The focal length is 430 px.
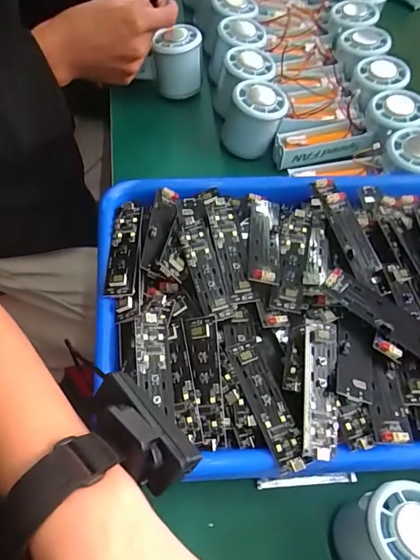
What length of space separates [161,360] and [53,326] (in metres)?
0.355

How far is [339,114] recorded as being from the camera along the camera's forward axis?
1.649 ft

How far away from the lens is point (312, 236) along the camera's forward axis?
14.32 inches

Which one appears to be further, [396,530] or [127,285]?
[127,285]

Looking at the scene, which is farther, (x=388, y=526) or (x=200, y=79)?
(x=200, y=79)

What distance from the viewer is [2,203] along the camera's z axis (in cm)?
52.0

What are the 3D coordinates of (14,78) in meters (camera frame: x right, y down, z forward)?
(-0.197, -0.201, 0.440)

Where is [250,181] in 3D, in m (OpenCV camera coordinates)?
(0.035, -0.087, 0.404)

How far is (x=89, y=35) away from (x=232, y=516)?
1.484 ft

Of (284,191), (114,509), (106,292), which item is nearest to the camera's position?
(114,509)

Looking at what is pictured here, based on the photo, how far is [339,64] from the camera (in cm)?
53.8

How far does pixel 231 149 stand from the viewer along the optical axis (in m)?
0.500

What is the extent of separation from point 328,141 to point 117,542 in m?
0.426

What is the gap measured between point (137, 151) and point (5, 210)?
0.615ft

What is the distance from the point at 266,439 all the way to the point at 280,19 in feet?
1.700

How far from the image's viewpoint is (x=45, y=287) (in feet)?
1.808

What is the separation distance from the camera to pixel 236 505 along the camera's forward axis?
0.303 metres

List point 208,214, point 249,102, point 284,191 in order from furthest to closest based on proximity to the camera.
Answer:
1. point 249,102
2. point 284,191
3. point 208,214

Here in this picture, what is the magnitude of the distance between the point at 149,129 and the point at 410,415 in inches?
17.71

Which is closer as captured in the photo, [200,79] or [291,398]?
[291,398]

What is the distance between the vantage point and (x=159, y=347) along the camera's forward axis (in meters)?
0.301

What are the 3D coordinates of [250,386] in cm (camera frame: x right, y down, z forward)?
(2.7, 7.5, 30.2)

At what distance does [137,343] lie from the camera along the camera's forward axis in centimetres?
30.0
